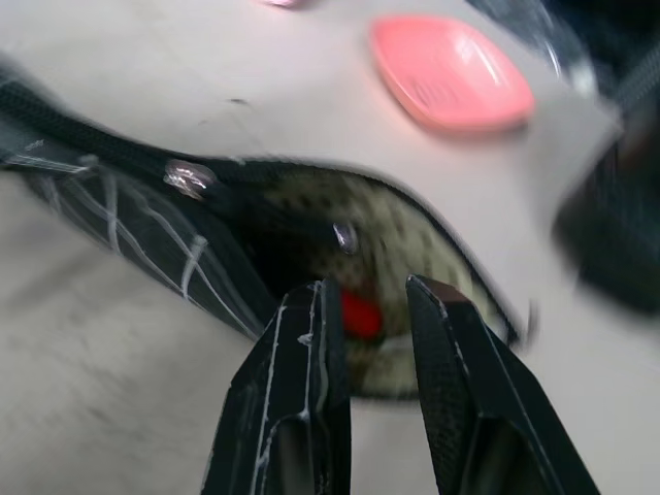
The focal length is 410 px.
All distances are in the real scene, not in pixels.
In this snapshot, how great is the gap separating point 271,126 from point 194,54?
9.8cm

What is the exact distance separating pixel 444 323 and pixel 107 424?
0.574ft

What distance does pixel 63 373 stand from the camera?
18.8cm

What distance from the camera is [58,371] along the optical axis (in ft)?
0.616

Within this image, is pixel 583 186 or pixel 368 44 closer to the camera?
pixel 583 186

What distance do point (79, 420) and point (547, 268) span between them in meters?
0.309

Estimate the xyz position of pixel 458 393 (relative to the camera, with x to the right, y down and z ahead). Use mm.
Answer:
(21, 23, 63)

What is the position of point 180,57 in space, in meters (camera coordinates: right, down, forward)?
(-0.116, -0.155, 0.327)

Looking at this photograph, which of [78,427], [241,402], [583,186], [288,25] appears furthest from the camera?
[288,25]

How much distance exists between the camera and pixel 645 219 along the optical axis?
253 millimetres

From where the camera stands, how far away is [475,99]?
37.8cm

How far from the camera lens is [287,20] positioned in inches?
15.41

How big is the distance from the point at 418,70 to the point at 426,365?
0.360 meters

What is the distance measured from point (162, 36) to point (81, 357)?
26.9cm

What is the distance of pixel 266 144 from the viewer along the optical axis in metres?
0.298

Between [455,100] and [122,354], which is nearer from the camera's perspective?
[122,354]

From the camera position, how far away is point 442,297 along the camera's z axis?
3.12 inches

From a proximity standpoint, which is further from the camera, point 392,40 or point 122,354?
point 392,40

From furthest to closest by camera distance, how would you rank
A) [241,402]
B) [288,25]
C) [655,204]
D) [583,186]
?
[288,25] → [583,186] → [655,204] → [241,402]

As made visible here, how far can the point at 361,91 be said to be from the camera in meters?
0.361

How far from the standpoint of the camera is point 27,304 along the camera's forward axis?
0.655 ft

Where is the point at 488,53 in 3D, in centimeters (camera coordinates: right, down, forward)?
(15.8, -18.9, 39.0)

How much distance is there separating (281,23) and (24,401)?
1.193ft
